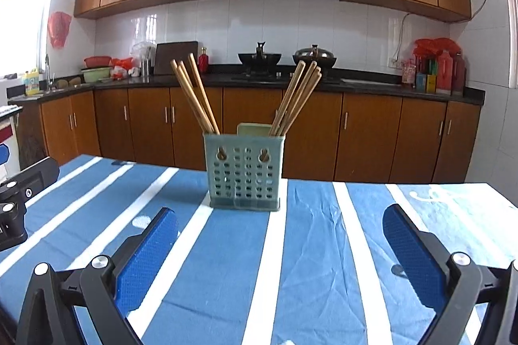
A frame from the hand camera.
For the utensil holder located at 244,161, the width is 129 millimetres.
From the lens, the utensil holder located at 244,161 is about 406 millimetres away.
